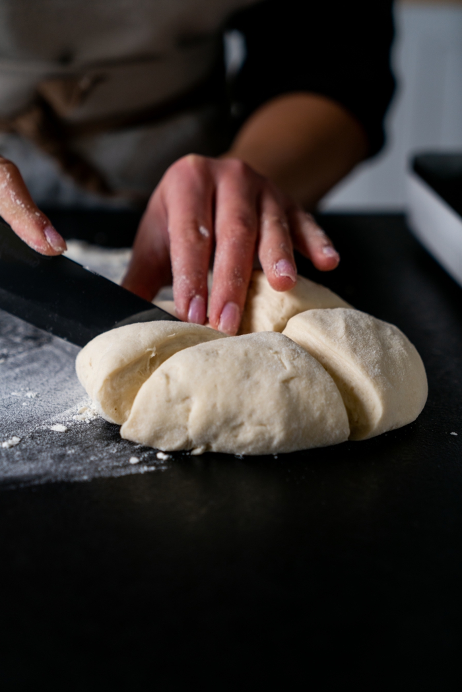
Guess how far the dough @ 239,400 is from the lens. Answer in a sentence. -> The depth of the dough @ 239,400 is 37.6 cm.
